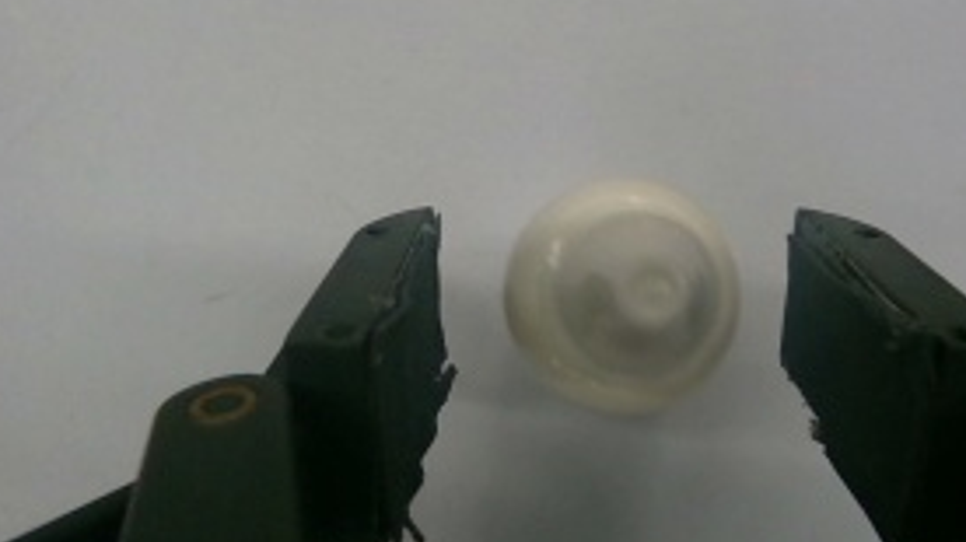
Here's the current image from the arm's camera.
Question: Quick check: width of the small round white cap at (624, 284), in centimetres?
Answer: 4.5 cm

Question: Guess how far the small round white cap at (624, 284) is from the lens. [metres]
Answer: 0.148 m

